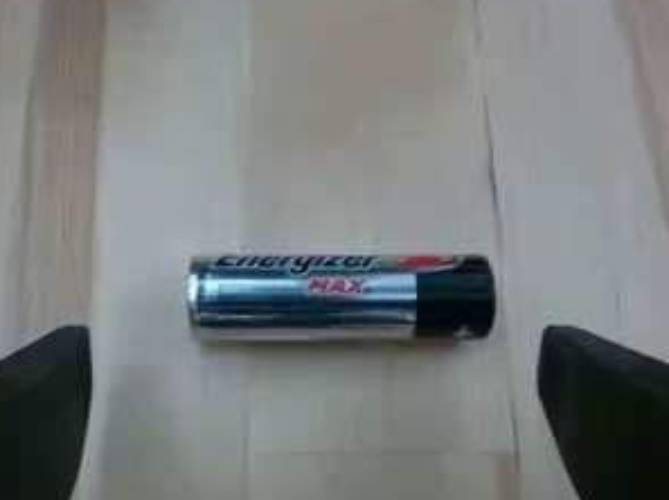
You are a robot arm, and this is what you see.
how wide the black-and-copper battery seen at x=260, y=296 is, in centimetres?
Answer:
1.4
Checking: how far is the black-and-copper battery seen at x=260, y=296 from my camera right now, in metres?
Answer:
0.119
